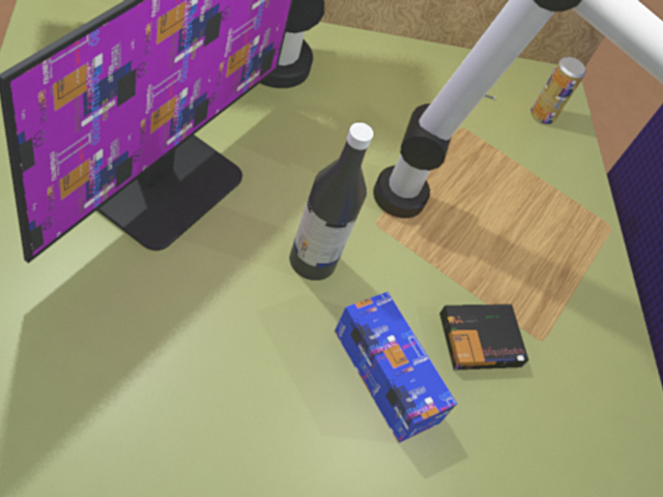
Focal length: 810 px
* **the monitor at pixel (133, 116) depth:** 1056 mm
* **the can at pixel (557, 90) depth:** 1497 mm
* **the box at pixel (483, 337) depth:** 1223 mm
